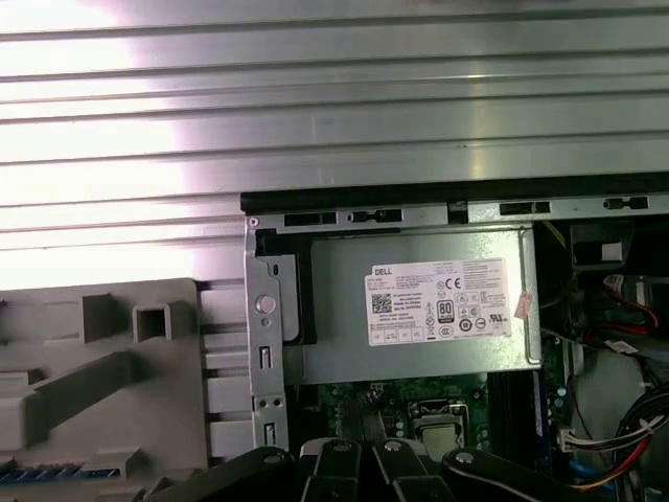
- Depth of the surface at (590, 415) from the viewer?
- 14.8 in
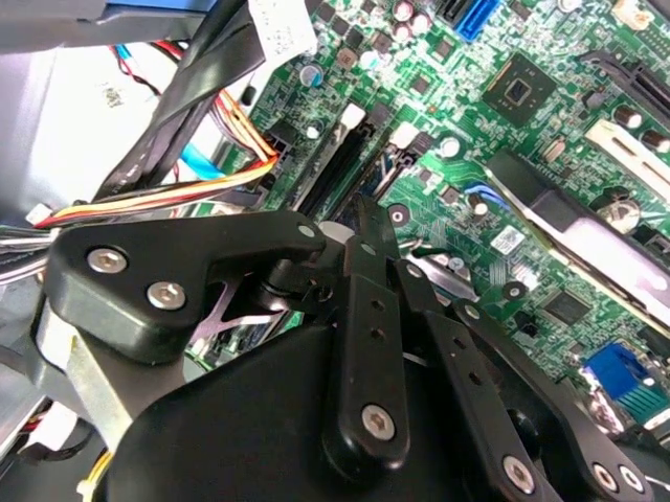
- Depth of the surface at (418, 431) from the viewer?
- 3.0 in
